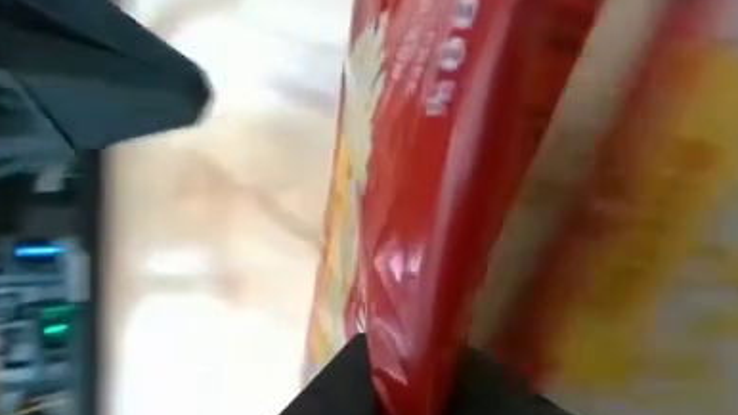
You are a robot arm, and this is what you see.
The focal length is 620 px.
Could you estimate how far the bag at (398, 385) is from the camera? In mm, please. 89 millimeters
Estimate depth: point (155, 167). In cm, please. 43.0 centimeters
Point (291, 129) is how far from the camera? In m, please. 0.253 meters
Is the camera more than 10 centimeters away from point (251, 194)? Yes
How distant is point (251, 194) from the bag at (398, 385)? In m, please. 0.211 meters
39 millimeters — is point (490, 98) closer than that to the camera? No
